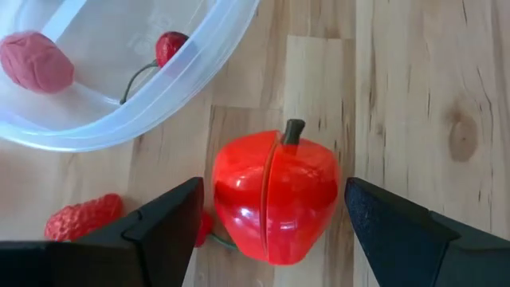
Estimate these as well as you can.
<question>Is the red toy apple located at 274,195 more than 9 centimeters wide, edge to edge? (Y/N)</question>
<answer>N.</answer>
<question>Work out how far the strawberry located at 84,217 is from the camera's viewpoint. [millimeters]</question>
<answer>The depth is 122 millimeters.</answer>
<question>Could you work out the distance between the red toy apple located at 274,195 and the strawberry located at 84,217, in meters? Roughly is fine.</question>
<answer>Straight line: 0.09 meters.</answer>
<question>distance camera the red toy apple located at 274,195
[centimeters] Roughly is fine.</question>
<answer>Close to 10 centimeters.</answer>
